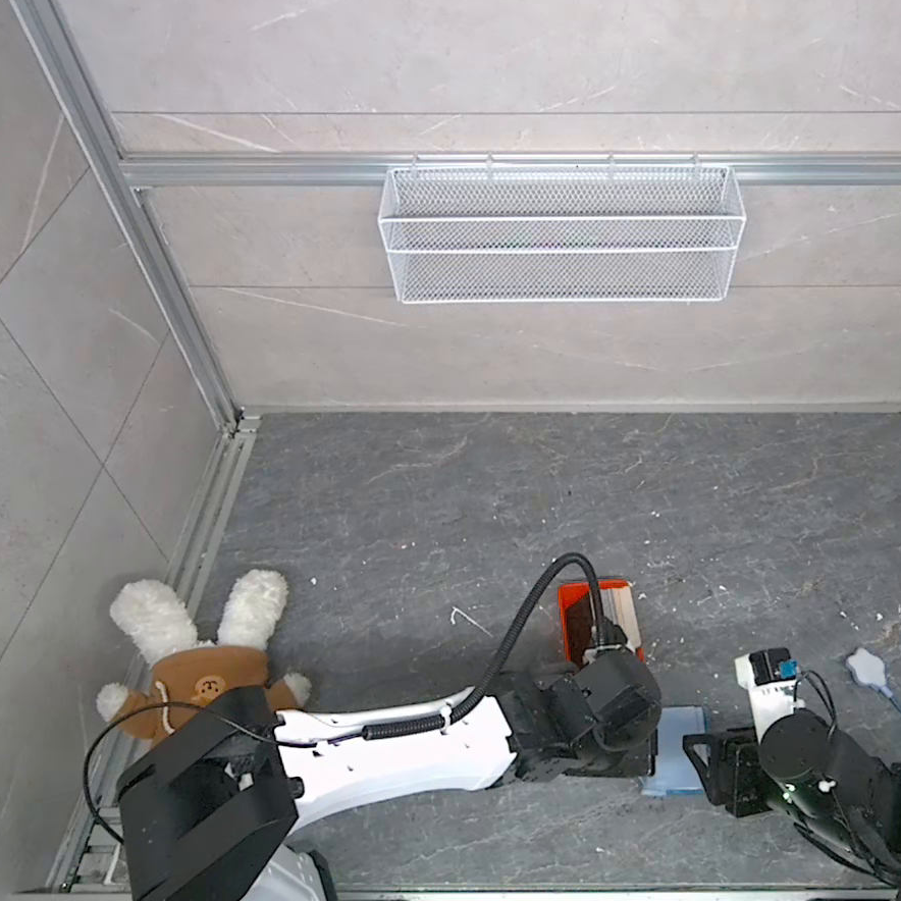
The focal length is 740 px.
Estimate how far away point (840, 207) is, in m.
0.995
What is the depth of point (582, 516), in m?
1.100
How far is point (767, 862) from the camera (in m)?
0.803
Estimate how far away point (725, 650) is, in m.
0.962
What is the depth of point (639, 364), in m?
1.206
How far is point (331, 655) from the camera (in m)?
0.958
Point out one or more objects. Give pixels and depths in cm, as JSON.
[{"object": "blue toy figure", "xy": [866, 669], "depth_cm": 93.1}]
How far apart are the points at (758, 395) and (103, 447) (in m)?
0.976
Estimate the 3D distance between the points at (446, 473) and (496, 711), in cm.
61.7
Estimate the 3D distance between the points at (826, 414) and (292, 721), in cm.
101.3
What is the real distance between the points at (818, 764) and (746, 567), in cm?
50.2
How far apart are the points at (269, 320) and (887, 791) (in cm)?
101.1
